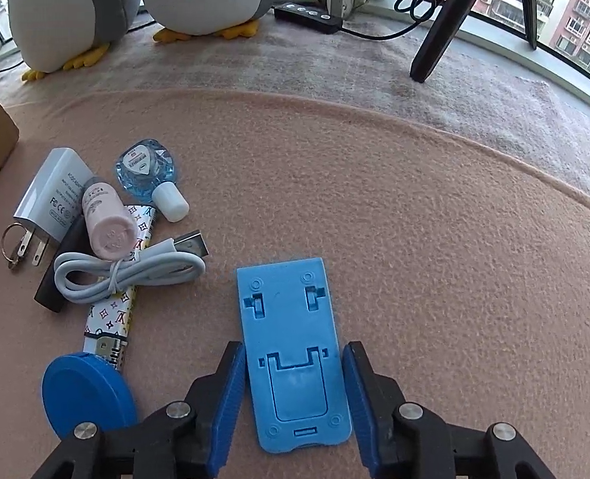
Where in the image do you see a blue round lid, and how far from the camera (in inches)? If something is missing from the image, reply NOT_FOUND.
Answer:
(87, 395), 3.7 inches
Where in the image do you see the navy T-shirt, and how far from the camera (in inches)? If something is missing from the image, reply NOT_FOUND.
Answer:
NOT_FOUND
Distance of the spot at pixel (125, 459) relative to the spot at pixel (167, 110)? I need it in inches. Leave out the unit.
Answer:
7.9
From the camera, how far is the white charger? I need it in inches. Leave out the unit. If something is missing from the image, reply NOT_FOUND.
Answer:
5.1
Where in the image can you see a flat blue phone stand? If something is missing from the image, reply NOT_FOUND.
Answer:
(292, 324)
The pink bottle or the spot at pixel (141, 63): which one is nearer the camera? If something is missing from the image, reply NOT_FOUND.
Answer:
pink bottle
